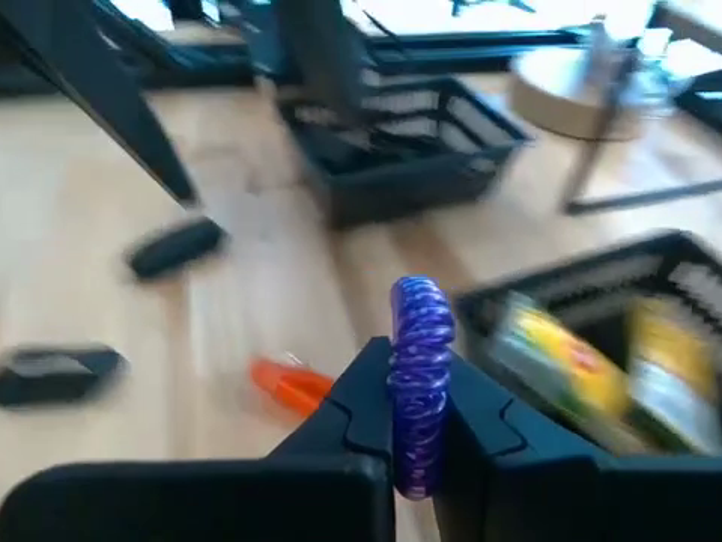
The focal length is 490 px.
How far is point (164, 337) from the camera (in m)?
0.265
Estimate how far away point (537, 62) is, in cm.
49.6
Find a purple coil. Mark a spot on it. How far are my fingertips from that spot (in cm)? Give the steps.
Where the fingertips would meet: pixel (412, 353), depth: about 10.9 cm
Purple coil: pixel (423, 324), depth: about 7.9 cm
Ahead = object depth - fingertip depth = 7.9 - 10.9 = -3.0 cm
Right of the fingertips: about -0.1 cm
Down from the fingertips: about -1.0 cm
Straight-line distance = sqrt(ahead^2 + right^2 + down^2) = sqrt((-3.0)^2 + (-0.1)^2 + (-1.0)^2) = 3.2 cm
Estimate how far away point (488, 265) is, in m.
0.322
